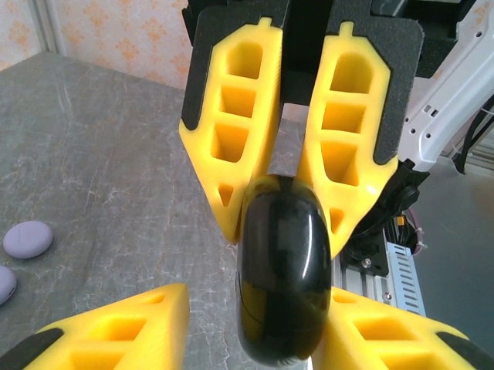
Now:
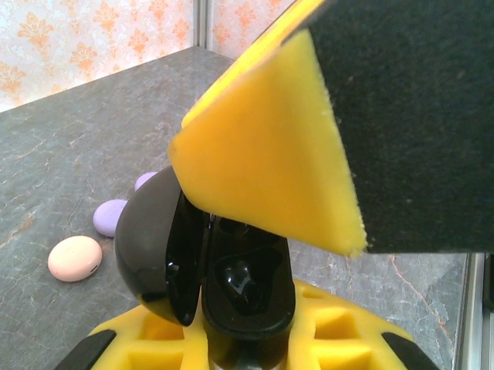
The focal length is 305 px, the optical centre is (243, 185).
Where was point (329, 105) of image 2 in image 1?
out of view
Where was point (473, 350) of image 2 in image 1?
hidden
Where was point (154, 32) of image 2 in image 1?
out of view
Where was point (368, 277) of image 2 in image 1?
hidden
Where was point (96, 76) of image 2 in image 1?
out of view
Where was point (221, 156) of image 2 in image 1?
out of view
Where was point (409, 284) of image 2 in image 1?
hidden
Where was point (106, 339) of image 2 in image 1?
on the gripper
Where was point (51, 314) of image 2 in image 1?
out of view
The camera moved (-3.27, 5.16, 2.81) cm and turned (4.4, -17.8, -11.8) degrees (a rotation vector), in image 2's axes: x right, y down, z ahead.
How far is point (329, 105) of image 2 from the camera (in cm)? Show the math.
Same point in image 1: out of view, so can't triangulate
Depth by eye ≈ 3.8 cm
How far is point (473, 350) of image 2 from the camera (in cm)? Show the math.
Same point in image 1: hidden, so can't triangulate
Depth by eye ≈ 30.3 cm
